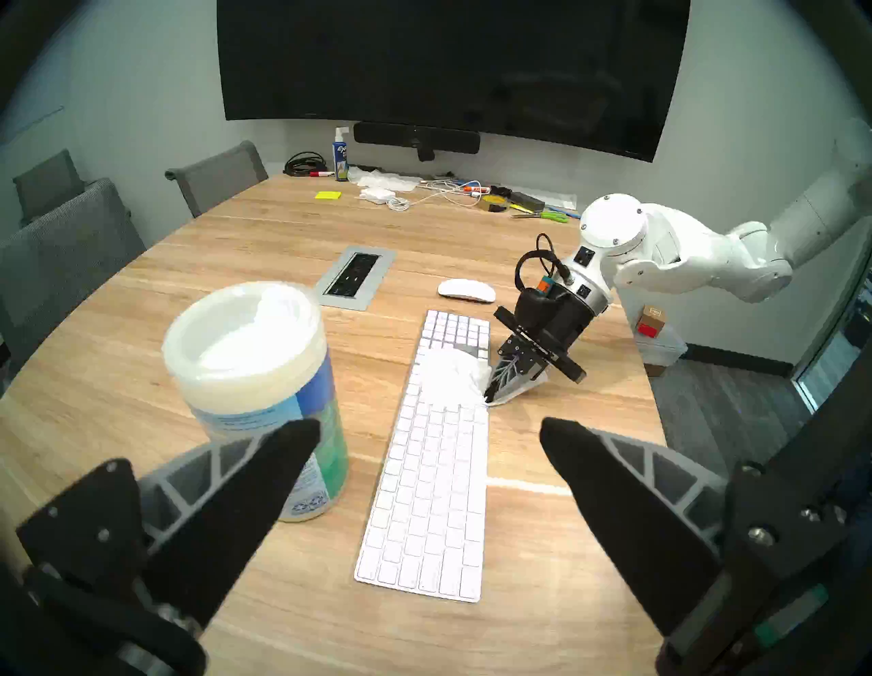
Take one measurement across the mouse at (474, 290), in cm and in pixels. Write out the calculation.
True size ≈ 11.1 cm
Opposite edges: (439, 285), (495, 294)
Size in the image = √((495 - 439)² + (294 - 285)²) = 57 px
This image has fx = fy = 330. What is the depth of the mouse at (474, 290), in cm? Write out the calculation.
Distance = focal length · true size / size in the image = 330 · 11.1 / 57 = 64.3 cm
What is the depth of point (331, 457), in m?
0.281
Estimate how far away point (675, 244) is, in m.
0.362
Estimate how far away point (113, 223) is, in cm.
70.1
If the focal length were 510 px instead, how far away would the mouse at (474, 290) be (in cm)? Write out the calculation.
Distance = focal length · true size / size in the image = 510 · 11.1 / 57 = 99.3 cm
